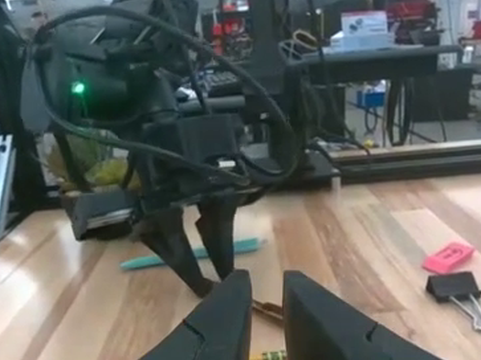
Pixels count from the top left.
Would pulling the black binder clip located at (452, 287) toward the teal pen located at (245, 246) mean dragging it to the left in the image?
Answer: yes
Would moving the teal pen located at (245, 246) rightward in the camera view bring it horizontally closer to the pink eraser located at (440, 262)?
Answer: yes
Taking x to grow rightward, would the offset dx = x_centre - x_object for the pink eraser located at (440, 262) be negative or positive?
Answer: negative
